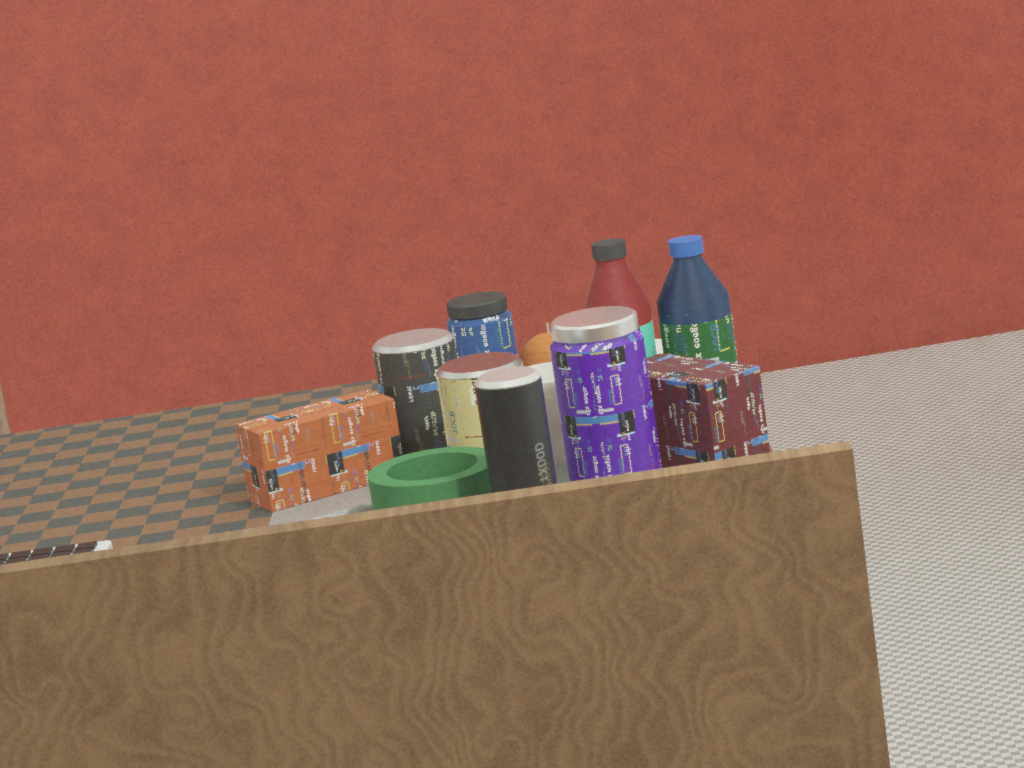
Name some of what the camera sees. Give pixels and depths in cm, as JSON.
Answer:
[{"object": "can", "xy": [515, 429], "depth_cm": 197.9}]

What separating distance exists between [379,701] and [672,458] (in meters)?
0.523

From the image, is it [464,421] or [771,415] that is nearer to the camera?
[464,421]

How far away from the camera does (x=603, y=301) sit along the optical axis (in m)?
2.199

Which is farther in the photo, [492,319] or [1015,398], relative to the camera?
[1015,398]

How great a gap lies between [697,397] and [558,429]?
158 mm

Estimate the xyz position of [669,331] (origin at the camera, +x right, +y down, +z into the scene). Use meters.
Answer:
(0.137, -0.046, 2.221)

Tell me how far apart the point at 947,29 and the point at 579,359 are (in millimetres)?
3811

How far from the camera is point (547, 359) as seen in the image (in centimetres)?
243.0

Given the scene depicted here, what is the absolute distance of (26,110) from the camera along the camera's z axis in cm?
551.3

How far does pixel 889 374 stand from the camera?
221.65 inches

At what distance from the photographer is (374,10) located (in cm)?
553.7

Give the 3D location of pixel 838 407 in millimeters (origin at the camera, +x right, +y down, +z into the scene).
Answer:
(695, 50, 5427)

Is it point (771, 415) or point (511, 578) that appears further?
point (771, 415)

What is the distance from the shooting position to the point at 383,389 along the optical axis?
227.6 centimetres

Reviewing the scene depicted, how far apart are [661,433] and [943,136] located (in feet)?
12.211

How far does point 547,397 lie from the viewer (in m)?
2.200

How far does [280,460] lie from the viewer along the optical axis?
2198mm
